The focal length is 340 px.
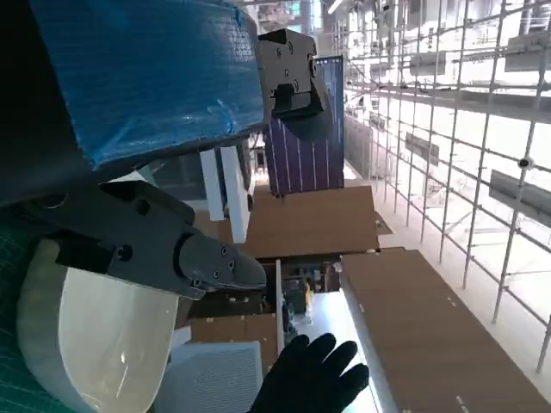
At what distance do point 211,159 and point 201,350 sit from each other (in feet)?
2.492

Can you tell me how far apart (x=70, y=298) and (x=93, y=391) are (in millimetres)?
101

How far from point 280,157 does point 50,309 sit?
144.0 centimetres

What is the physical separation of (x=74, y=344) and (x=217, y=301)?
10.281 ft

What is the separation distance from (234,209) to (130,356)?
1.123 metres

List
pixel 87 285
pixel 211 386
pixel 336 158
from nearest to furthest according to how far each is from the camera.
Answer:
pixel 87 285
pixel 211 386
pixel 336 158

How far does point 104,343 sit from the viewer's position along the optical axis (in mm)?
366

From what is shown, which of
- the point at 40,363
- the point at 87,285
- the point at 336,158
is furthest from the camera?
the point at 336,158

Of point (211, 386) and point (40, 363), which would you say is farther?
point (211, 386)

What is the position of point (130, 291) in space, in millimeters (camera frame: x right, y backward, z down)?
(-185, -432, 106)

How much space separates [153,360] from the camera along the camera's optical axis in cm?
42.1

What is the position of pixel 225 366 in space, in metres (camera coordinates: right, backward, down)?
(-0.148, -1.030, 0.483)

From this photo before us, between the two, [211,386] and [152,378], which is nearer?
[152,378]

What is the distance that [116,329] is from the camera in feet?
1.293

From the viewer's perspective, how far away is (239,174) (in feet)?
5.048

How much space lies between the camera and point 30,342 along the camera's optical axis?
23.9cm

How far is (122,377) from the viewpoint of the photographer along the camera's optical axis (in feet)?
1.267

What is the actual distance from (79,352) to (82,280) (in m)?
0.067

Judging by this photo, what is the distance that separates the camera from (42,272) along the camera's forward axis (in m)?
0.253

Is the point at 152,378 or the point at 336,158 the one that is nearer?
the point at 152,378

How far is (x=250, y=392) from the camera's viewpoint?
104.3cm

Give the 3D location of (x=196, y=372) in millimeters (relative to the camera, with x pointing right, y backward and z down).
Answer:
(-234, -1011, 493)

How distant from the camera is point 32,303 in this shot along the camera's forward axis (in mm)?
244
